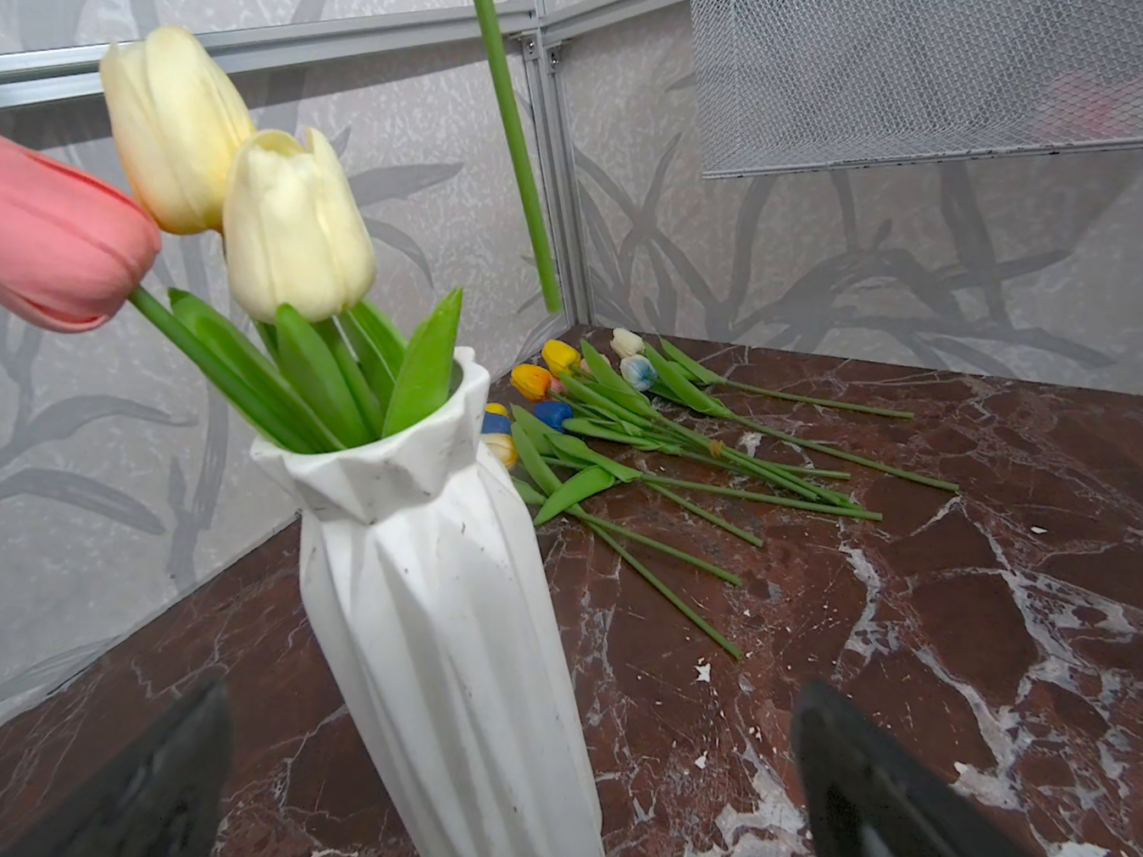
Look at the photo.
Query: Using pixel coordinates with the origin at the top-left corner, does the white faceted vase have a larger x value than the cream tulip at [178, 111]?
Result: Yes.
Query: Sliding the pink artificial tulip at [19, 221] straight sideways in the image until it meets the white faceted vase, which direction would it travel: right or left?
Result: Right.
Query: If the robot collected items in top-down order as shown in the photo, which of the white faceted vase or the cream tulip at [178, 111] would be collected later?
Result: The white faceted vase.
